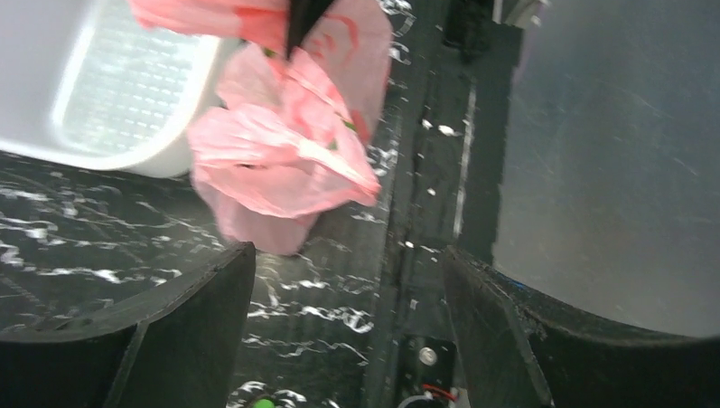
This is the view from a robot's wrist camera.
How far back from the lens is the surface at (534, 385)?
about 7.6cm
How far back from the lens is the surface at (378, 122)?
about 53.7cm
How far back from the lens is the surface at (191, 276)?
about 10.6cm
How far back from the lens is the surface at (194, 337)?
about 9.4cm
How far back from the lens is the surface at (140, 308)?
about 8.4cm
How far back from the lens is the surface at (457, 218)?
about 52.6cm
